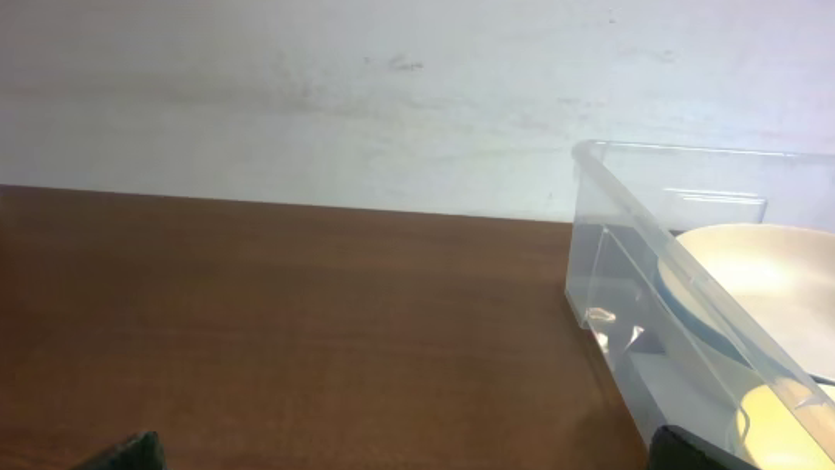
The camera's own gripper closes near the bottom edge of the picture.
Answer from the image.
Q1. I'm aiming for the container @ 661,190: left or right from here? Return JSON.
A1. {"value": "right"}

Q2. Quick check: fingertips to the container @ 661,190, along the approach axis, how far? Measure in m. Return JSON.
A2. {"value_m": 0.348}

